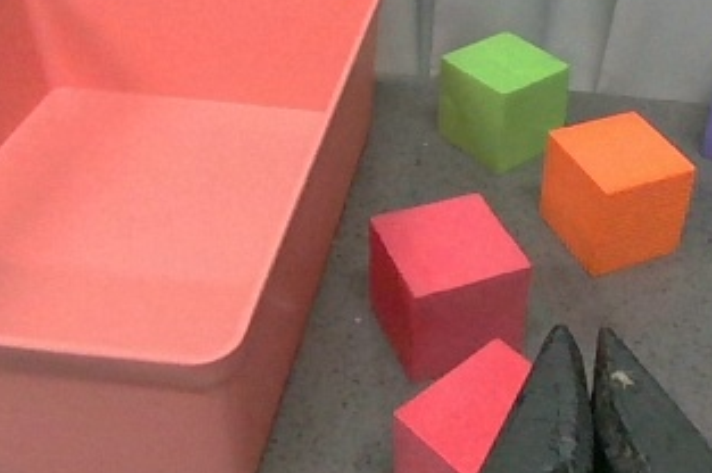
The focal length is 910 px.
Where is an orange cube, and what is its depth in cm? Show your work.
Pixel: (615, 180)
Edges: (596, 122), (640, 263)
Span in the image = sqrt((640 - 596)^2 + (263 - 122)^2) = 148 px
Actual span ≈ 8.4 cm
Depth = focal length * actual span / span in the image = 910 * 8.4 / 148 = 51.6 cm
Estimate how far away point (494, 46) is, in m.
0.597
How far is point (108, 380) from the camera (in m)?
0.316
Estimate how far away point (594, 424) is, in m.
0.084
